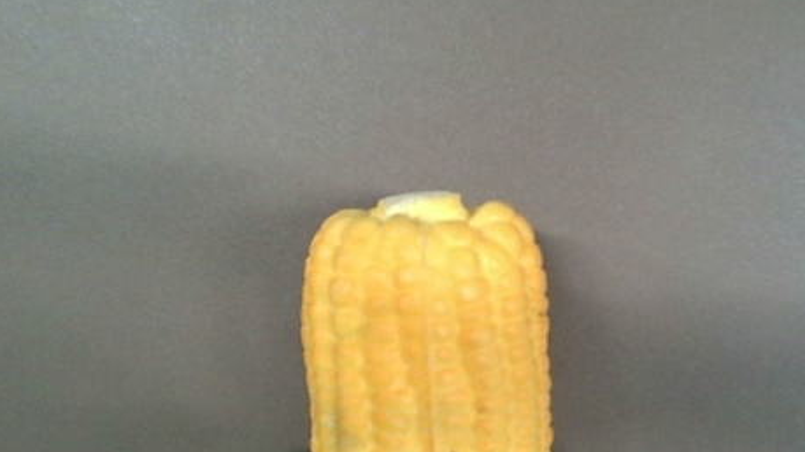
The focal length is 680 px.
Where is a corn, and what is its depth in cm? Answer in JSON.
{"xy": [427, 423], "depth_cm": 12.3}
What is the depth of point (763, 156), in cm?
16.3
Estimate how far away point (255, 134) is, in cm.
16.1
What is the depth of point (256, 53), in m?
0.159
